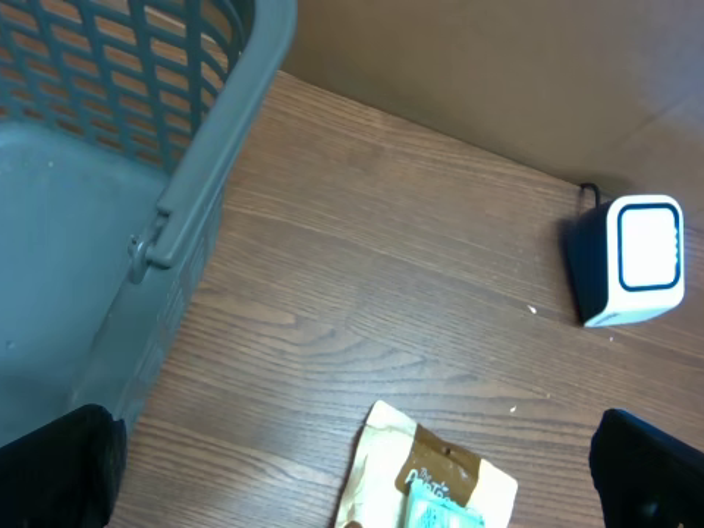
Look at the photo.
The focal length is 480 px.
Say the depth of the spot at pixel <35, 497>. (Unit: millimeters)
75 mm
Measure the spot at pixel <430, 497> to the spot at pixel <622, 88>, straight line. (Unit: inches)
15.7 in
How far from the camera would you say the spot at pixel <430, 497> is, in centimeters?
39.4 cm
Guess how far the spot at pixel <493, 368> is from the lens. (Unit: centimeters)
47.5 cm
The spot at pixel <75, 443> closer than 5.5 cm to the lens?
No
